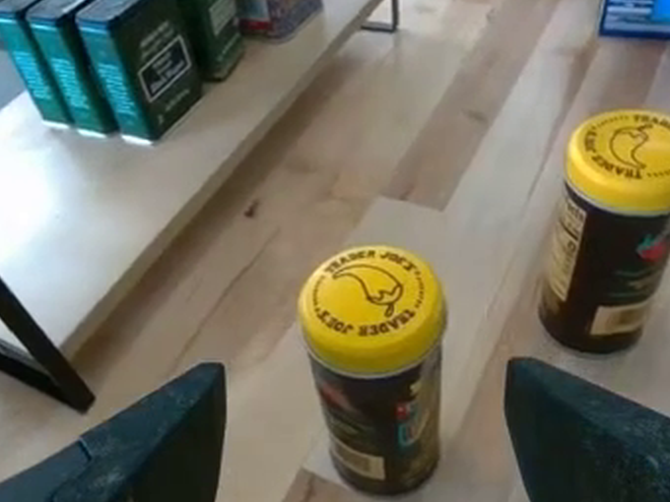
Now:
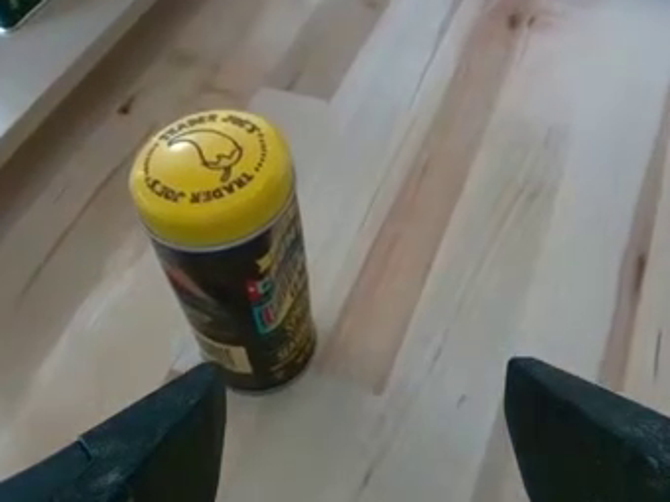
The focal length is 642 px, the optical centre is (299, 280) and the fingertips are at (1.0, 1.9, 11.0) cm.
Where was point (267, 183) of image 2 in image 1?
[427, 320]
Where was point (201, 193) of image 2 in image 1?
[368, 327]
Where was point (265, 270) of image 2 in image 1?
[415, 394]
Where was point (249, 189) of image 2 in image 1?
[410, 325]
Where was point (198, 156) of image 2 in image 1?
[362, 291]
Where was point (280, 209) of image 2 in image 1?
[434, 341]
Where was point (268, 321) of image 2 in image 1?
[409, 436]
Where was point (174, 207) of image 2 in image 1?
[342, 338]
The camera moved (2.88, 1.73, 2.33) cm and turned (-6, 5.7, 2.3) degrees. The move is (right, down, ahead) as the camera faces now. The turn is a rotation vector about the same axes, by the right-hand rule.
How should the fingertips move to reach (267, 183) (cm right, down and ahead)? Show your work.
Same point in image 1: (427, 320)
Lens distortion: small
With the camera's turn undone = (427, 320) rotated by (6, -5.7, -2.3) degrees = (362, 249)
Parallax in x = 362 - 267 = 95 px
Pixels from centre = 362 - 299 = 63 px
Depth = (focal length * move right - pixels from centre * move ahead) / parallax = (642 * 2.88 - 63 * 2.33) / 95 = (1848.96 - 146.79) / 95 = 1702.17 / 95 = 17.9 cm
Right of the camera = (x - centre x) * depth / focal length = (267 - 299) * 17.9 / 642 = -0.9 cm
Down from the camera = (y - centre y) * depth / focal length = (183 - 280) * 17.9 / 642 = -2.7 cm
Offset = (right, down, depth) - fingertips = (-0.9, -2.7, 17.9) - (1.0, 1.9, 11.0) = (-1.9, -4.6, 6.9) cm
Between the fingers? no
